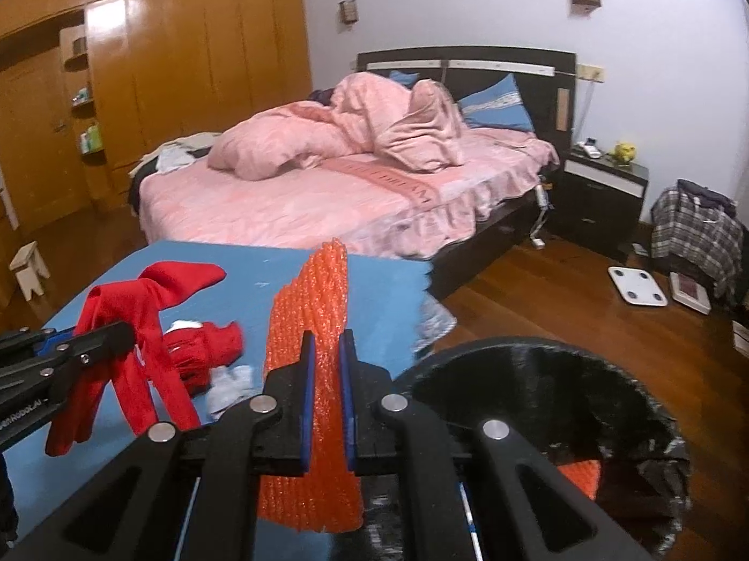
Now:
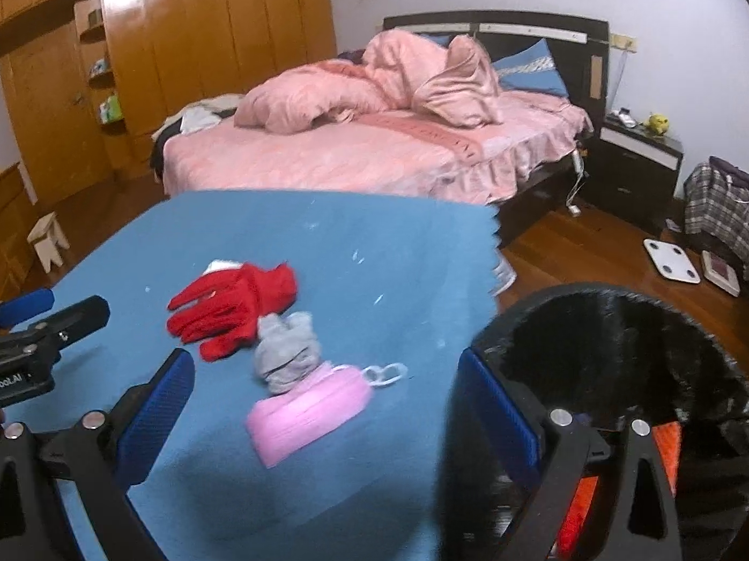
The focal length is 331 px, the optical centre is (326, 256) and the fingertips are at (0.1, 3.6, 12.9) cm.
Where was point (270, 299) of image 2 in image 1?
[220, 354]
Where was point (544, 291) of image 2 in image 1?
[455, 348]
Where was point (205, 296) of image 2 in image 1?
[170, 350]
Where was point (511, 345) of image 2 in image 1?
[410, 397]
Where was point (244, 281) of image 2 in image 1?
[201, 338]
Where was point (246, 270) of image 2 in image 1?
[203, 329]
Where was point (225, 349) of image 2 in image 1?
[186, 393]
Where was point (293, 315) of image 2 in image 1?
[237, 367]
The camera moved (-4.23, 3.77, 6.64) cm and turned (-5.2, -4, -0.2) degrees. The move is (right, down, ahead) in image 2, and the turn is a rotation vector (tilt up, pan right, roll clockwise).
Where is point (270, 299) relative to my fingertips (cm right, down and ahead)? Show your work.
Same point in image 1: (220, 354)
Lens distortion: too large to triangulate
Depth by eye: about 28.7 cm
Right of the camera = (x - centre x) * depth / focal length = (270 - 326) * 28.7 / 331 = -4.9 cm
Down from the camera = (y - centre y) * depth / focal length = (299 - 256) * 28.7 / 331 = 3.7 cm
From the fingertips = (right, down, depth) - fingertips = (-4.9, 3.7, 28.7) - (0.1, 3.6, 12.9) = (-5.0, 0.1, 15.8) cm
Would closing now pinch that exact spot? no
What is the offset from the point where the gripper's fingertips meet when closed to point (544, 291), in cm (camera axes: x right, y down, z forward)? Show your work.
Same point in image 1: (455, 348)
Lens distortion: too large to triangulate
Depth by eye: about 25.9 cm
Right of the camera: about 20.5 cm
Down from the camera: about 3.3 cm
From the fingertips = (right, down, depth) - fingertips = (20.5, 3.3, 25.9) - (0.1, 3.6, 12.9) = (20.4, -0.3, 13.0) cm
Would closing now pinch that exact spot? no
